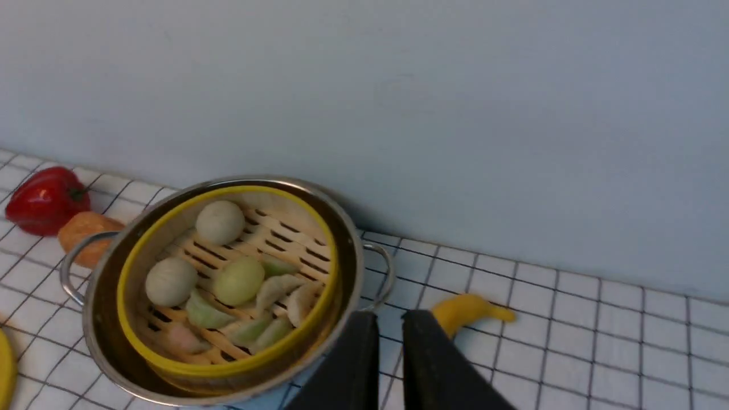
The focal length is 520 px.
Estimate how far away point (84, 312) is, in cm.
49.9
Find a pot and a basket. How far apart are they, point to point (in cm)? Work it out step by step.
Pot: pixel (122, 365), depth ≈ 47.5 cm
Basket: pixel (287, 232), depth ≈ 59.4 cm
Difference across the image ≈ 17.4 cm
Depth difference = 59.4 - 47.5 = 11.9 cm
Total distance = √(difference across the image² + depth difference²) = √(17.4² + 11.9²) = 21.1 cm
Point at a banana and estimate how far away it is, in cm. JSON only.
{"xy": [467, 308], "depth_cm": 55.1}
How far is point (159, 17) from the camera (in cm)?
49.4
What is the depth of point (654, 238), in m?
0.522
